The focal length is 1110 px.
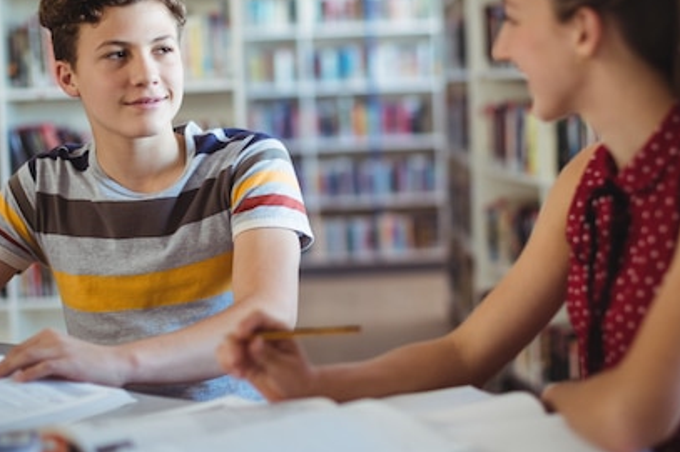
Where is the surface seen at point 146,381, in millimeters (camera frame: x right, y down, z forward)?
(-232, 186, 1346)

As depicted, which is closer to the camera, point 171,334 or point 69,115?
point 171,334

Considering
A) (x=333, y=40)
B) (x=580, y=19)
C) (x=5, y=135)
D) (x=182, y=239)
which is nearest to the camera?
(x=580, y=19)

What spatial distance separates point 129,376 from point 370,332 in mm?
3776

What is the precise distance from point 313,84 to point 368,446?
619cm

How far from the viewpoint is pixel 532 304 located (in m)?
1.32

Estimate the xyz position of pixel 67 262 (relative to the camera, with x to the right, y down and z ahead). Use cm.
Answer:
(-42, 6, 171)

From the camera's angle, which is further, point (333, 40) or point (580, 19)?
point (333, 40)

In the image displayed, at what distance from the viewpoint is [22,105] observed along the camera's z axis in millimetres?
3710

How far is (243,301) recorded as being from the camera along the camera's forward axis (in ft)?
4.85

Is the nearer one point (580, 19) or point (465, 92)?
point (580, 19)

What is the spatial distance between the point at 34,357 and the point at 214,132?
613 mm

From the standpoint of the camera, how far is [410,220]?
279 inches

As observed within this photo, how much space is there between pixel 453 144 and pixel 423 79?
1903 mm

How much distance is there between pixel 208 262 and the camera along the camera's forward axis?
65.3 inches

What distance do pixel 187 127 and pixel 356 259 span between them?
5391 millimetres

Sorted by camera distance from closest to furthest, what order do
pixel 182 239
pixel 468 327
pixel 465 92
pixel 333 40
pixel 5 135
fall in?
pixel 468 327
pixel 182 239
pixel 5 135
pixel 465 92
pixel 333 40

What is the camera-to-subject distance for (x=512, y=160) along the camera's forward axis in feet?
12.5

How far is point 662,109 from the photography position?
3.75ft

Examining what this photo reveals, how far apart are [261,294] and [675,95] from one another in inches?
24.0

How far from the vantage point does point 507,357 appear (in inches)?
52.8

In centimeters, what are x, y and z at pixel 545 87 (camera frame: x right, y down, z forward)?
(21, -14, 115)

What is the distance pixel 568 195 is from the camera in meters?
1.29
